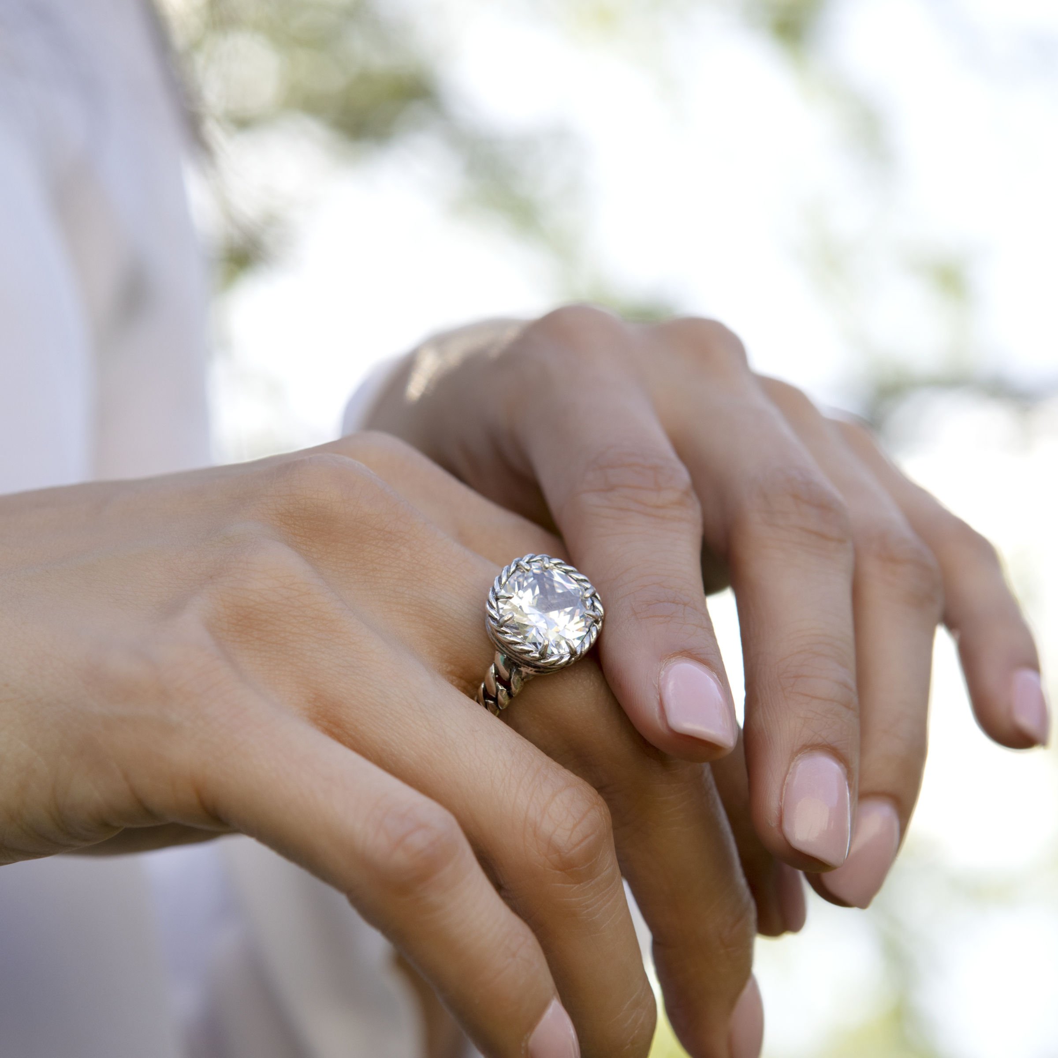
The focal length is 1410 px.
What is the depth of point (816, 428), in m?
0.253
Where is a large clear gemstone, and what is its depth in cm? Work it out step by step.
Position in the image: (545, 609)
Endpoints: (505, 584), (586, 636)
Apparent span = √((586 - 505)² + (636 - 584)²) = 96 px
Actual span ≈ 1.4 cm
Depth = focal length · actual span / apparent span = 1410 · 1.4 / 96 = 20.6 cm
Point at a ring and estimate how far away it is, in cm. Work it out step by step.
Position in the image: (537, 624)
Endpoints: (488, 709), (568, 563)
Apparent span = √((568 - 488)² + (709 - 563)²) = 166 px
Actual span ≈ 2.3 cm
Depth = focal length · actual span / apparent span = 1410 · 2.3 / 166 = 19.5 cm
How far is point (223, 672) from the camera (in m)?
0.176
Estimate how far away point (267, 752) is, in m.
0.171
